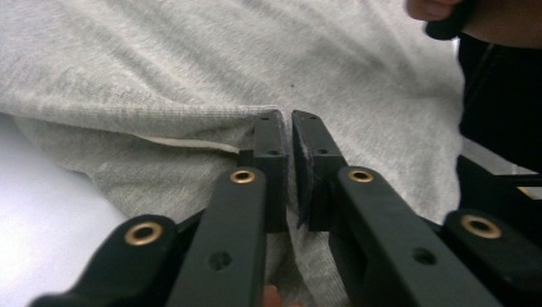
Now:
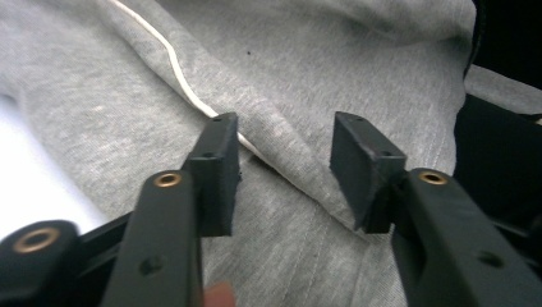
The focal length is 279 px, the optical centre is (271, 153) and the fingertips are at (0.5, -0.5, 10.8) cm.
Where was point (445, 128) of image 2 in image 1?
[451, 167]
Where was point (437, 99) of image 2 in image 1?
[445, 142]
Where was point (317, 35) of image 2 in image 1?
[345, 79]
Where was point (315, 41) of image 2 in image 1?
[344, 84]
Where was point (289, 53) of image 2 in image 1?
[324, 90]
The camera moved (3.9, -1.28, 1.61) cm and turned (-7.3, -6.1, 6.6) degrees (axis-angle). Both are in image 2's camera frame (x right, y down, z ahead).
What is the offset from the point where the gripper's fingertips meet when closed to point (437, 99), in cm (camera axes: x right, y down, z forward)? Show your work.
Same point in image 1: (445, 142)
Lens distortion: small
With the camera's turn undone = (445, 142) rotated by (7.3, 6.1, -6.6) degrees = (488, 80)
Parallax in x = 488 - 437 = 51 px
Pixels from centre = 488 - 271 = 217 px
Depth = (focal length · move right - pixels from centre · move ahead) / parallax = (279 · 3.9 - 217 · 1.61) / 51 = (1088.1 - 349.37) / 51 = 738.73 / 51 = 14.5 cm
Right of the camera ≈ 8.8 cm
Down from the camera ≈ -2.9 cm
From the fingertips = (right, down, depth) - fingertips = (8.8, -2.9, 14.5) - (0.5, -0.5, 10.8) = (8.3, -2.4, 3.7) cm
Between the fingers? no
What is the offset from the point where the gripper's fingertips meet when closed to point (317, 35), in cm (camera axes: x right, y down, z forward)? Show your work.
Same point in image 1: (345, 79)
Lens distortion: small
With the camera's turn undone = (345, 79) rotated by (7.3, 6.1, -6.6) degrees = (370, 25)
Parallax in x = 370 - 317 = 53 px
Pixels from centre = 370 - 271 = 99 px
Depth = (focal length · move right - pixels from centre · move ahead) / parallax = (279 · 3.9 - 99 · 1.61) / 53 = (1088.1 - 159.39) / 53 = 928.71 / 53 = 17.5 cm
Right of the camera = (x - centre x) · depth / focal length = (317 - 271) · 17.5 / 279 = 2.9 cm
Down from the camera = (y - centre y) · depth / focal length = (35 - 153) · 17.5 / 279 = -7.4 cm
From the fingertips = (right, down, depth) - fingertips = (2.9, -7.4, 17.5) - (0.5, -0.5, 10.8) = (2.4, -6.9, 6.7) cm
Between the fingers? no
